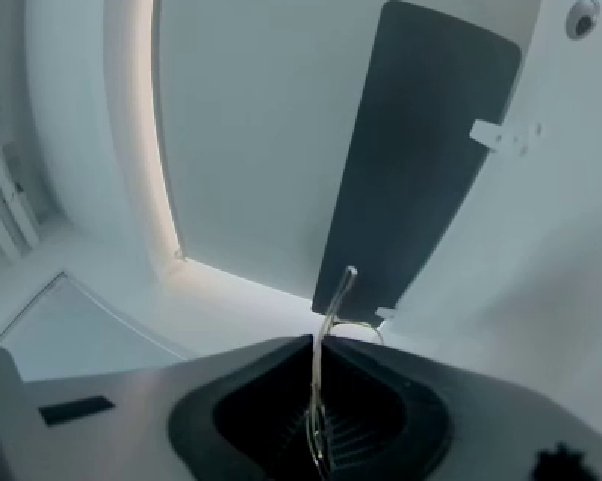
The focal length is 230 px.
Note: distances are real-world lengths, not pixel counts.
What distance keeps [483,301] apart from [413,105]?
331 mm

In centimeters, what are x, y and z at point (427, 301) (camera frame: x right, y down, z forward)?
(28.0, 14.2, 46.3)

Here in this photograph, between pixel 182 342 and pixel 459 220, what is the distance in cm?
100.8

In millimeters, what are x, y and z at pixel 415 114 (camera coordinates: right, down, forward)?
(187, -208, 316)

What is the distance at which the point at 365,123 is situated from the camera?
1.149 ft

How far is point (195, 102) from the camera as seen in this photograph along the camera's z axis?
597mm

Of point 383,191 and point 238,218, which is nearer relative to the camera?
point 383,191

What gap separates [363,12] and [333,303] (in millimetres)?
771

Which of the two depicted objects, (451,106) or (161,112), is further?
(161,112)

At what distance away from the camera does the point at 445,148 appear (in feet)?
1.101

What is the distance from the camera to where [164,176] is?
31.94 inches

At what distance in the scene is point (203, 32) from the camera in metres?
0.465

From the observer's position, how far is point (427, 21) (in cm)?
22.0

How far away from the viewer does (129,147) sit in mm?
665

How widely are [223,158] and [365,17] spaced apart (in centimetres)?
55.9

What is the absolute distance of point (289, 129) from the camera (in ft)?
1.876

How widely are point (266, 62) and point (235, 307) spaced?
0.889m

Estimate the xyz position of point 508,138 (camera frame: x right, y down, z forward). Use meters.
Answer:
(0.336, -0.161, 0.262)

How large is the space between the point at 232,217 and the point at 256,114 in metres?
0.385

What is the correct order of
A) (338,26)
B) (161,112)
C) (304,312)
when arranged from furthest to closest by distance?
1. (304,312)
2. (161,112)
3. (338,26)

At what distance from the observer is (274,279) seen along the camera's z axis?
961 millimetres

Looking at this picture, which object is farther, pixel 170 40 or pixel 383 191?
pixel 170 40

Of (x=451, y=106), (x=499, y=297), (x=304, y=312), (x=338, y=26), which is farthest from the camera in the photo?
(x=304, y=312)
